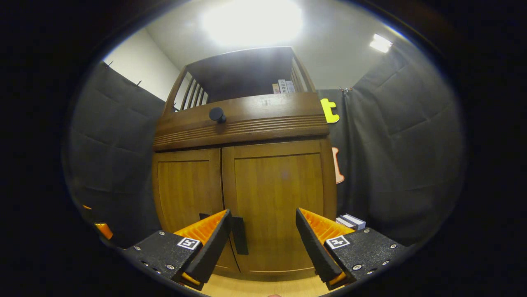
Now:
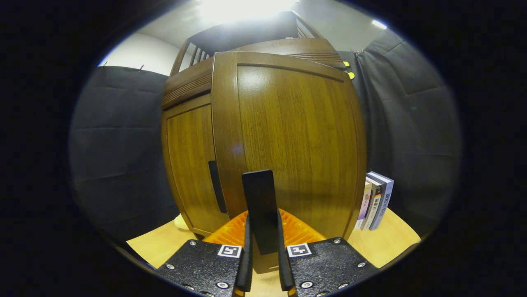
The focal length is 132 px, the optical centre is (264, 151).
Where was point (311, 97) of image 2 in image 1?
[257, 172]
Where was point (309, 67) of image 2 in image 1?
[261, 153]
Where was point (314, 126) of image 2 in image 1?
[257, 186]
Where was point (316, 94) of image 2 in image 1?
[261, 170]
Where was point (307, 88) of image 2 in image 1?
[256, 167]
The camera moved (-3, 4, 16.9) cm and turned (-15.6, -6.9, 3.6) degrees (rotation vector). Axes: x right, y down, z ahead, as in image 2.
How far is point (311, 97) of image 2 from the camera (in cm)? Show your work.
Match in image 1: (257, 172)
Lens distortion: too large to triangulate
Depth by eye ≈ 13.0 cm
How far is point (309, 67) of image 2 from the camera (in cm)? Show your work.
Match in image 1: (261, 153)
Lens distortion: too large to triangulate
Depth by eye ≈ 12.6 cm
